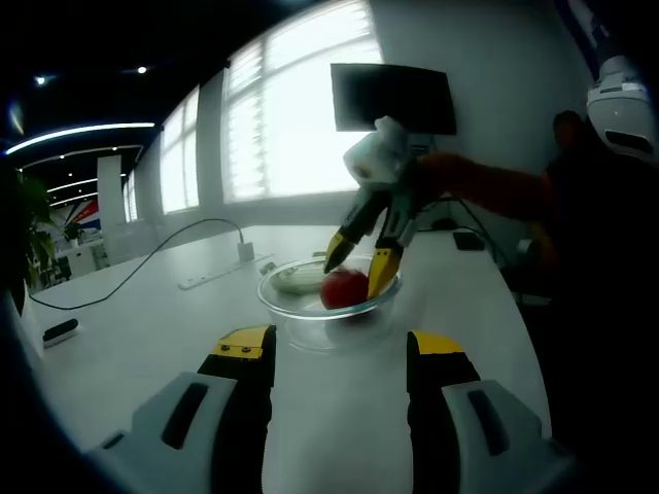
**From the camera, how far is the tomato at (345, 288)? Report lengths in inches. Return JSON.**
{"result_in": 10.0}

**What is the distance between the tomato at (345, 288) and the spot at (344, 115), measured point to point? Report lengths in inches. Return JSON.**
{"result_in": 34.4}

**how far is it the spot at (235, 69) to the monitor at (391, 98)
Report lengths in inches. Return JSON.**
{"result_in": 92.0}

